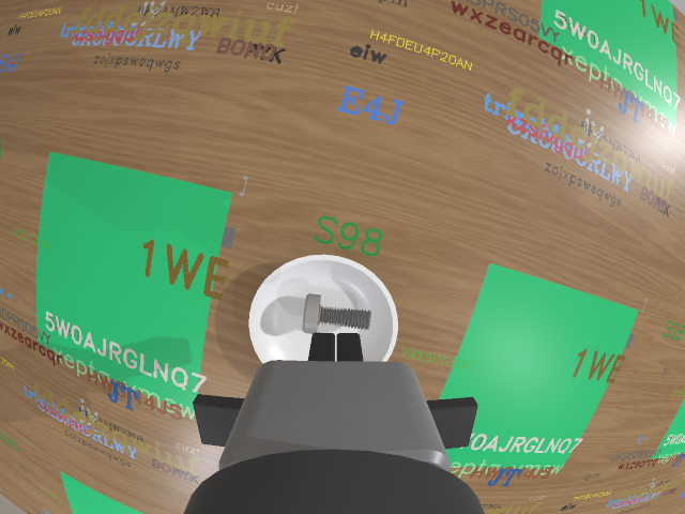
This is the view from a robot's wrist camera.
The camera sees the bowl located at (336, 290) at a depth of 0.210 metres.
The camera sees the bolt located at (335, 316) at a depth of 0.195 metres.
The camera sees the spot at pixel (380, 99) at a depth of 0.196 metres.
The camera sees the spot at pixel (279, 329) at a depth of 0.213 metres.
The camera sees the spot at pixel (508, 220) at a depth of 0.209 metres.
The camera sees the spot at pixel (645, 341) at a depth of 0.227 metres.
